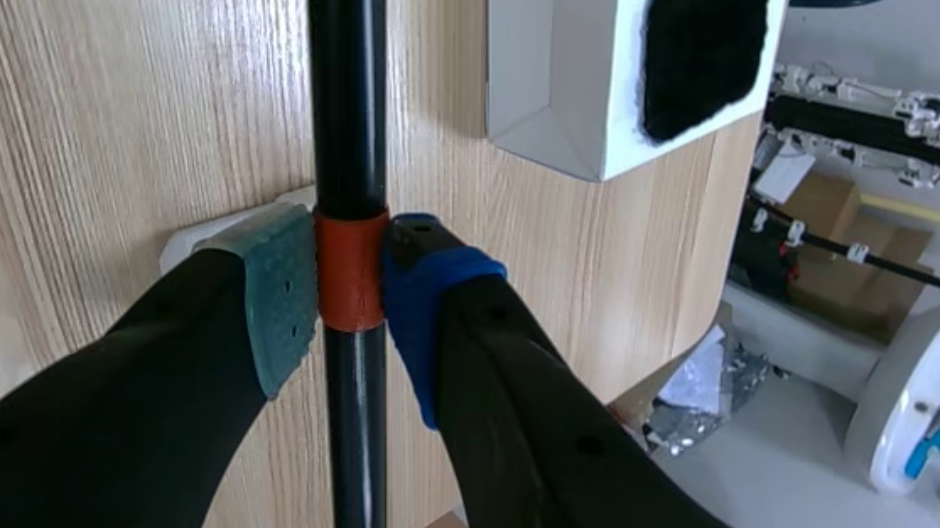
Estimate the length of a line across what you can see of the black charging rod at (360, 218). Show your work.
Physical size ≈ 1.3 cm
Edge pixels: (314, 218), (387, 218)
Size in the image = 387 - 314 = 73 px
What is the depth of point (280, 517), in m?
0.374
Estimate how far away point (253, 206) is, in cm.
29.1
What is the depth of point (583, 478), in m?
0.061
